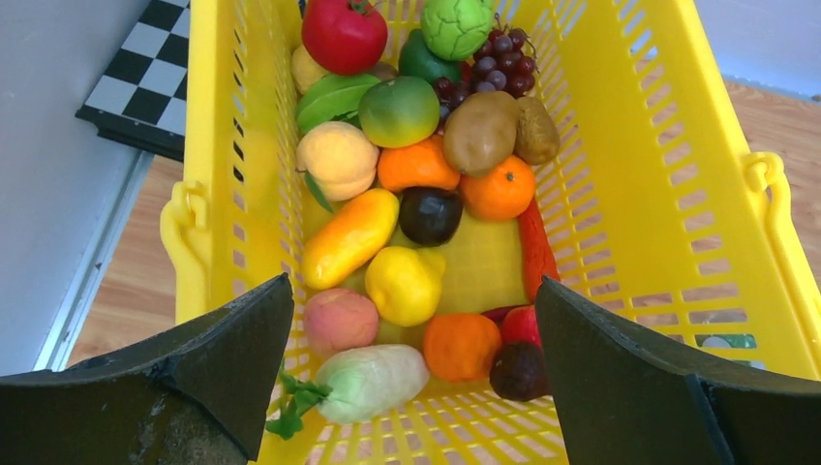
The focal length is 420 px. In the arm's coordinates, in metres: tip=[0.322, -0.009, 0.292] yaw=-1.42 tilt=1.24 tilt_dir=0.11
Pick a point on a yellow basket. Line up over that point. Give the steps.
Yellow basket: pixel (665, 202)
Where the gripper would land: (380, 344)
Gap right in the picture ≈ 0.192 m
Gap up in the picture ≈ 0.090 m
Picture right, in the arm's axes = (cos(yaw), sin(yaw)) = (cos(-1.42), sin(-1.42)) = (0.150, -0.989)
Picture up, in the arm's axes = (-sin(yaw), cos(yaw)) = (0.989, 0.150)
Move = gap right × picture right + gap up × picture up = 0.192 × (0.150, -0.989) + 0.090 × (0.989, 0.150) = (0.118, -0.176) m
Target = tip + move = (0.322, -0.009) + (0.118, -0.176) = (0.440, -0.185) m
Distance to move = √(0.118² + (-0.176)²) = 0.212 m
Lined up before the move (within 0.02 m)? 0.212 ≥ 0.02, so no
